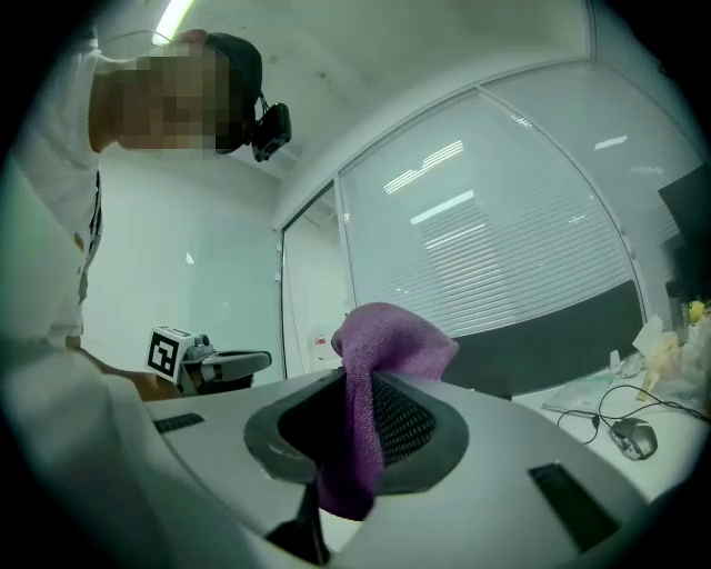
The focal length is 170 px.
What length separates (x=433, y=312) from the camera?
0.65 m

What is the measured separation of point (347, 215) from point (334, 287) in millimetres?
647

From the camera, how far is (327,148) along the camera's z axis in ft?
4.77

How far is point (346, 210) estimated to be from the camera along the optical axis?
3.670ft

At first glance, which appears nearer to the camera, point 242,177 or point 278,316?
point 278,316

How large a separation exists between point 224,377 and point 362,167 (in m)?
1.39

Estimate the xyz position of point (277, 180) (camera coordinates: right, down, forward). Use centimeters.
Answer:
(-112.5, -146.3, 202.3)

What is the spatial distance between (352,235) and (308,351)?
1.33 metres

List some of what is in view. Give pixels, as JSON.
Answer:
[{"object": "cloth", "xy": [361, 389]}]

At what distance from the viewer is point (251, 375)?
0.712 ft

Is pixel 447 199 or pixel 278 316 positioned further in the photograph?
pixel 278 316

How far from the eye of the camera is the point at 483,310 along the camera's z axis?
528 millimetres

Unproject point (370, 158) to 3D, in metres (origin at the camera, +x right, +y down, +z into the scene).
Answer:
(0.101, -0.933, 1.073)

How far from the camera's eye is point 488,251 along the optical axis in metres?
0.55

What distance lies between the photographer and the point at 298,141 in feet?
5.94

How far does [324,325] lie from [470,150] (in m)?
1.70

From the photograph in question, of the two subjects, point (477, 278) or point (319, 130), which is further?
point (319, 130)

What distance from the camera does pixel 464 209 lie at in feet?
2.04
